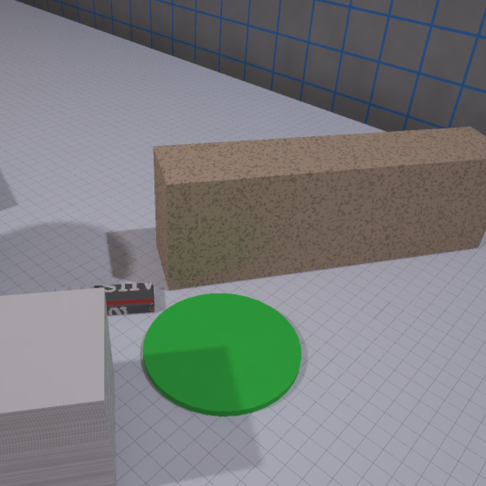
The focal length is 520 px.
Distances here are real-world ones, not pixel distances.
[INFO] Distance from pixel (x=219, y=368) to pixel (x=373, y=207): 15 cm
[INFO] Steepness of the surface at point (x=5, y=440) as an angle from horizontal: 90 deg
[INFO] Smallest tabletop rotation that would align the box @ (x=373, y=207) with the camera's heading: 70 deg
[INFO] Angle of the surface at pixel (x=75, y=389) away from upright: 90 deg
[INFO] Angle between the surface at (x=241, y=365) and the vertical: 90 deg
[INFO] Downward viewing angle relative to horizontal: 35 deg
